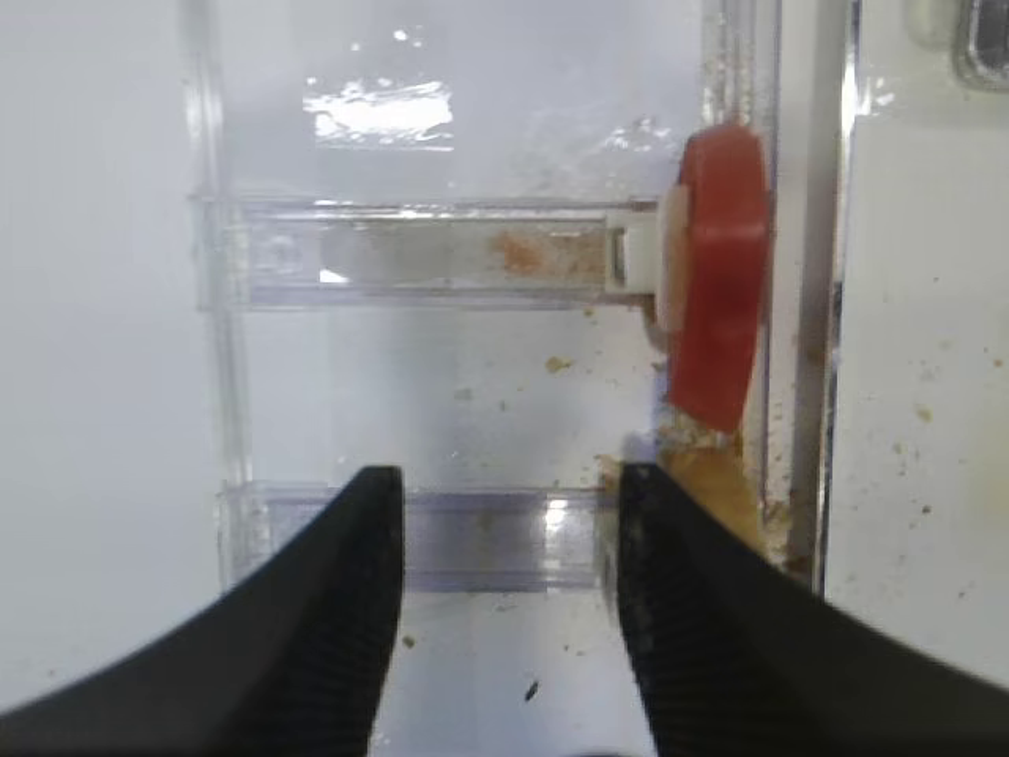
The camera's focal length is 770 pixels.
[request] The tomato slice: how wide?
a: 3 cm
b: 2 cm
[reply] b: 2 cm
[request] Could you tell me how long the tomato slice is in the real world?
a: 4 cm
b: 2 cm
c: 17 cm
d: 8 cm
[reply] d: 8 cm
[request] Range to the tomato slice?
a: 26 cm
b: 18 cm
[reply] b: 18 cm
